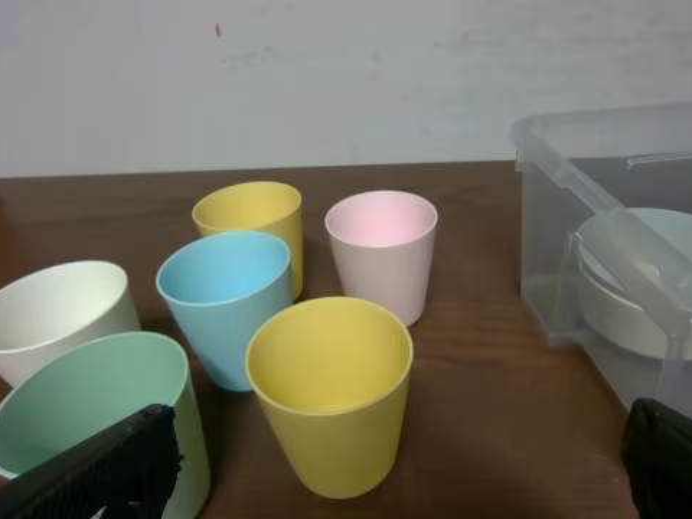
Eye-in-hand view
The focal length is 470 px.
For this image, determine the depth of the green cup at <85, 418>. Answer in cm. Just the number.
24.1
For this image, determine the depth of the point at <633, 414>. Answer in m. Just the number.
0.082
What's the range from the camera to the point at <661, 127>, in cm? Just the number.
30.9
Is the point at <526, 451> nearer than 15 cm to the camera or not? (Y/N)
N.
